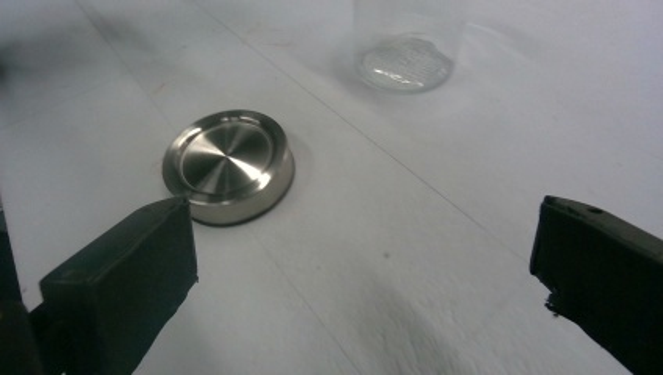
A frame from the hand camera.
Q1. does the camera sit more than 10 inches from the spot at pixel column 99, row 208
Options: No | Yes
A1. No

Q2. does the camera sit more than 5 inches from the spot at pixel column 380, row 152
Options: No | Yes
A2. Yes

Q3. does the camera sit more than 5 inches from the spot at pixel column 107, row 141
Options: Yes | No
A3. Yes

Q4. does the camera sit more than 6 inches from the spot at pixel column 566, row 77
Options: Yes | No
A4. Yes

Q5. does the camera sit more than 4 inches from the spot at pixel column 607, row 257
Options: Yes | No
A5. No

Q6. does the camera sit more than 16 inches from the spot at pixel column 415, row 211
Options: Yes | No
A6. No

